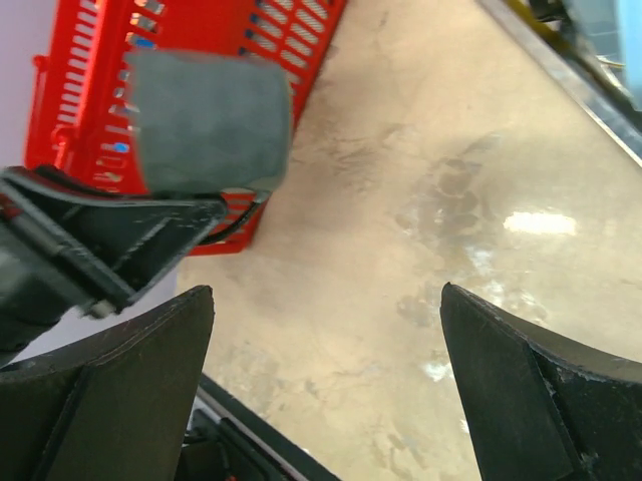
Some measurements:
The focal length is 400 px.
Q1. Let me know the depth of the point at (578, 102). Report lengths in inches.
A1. Approx. 10.1in

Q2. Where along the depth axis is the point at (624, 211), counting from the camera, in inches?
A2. Approx. 9.4in

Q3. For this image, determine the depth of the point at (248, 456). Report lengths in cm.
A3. Approx. 48.5cm

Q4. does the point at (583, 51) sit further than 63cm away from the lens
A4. Nope

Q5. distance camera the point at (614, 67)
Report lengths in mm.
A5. Approx. 248mm

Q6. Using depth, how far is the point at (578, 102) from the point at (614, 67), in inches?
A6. Approx. 1.1in

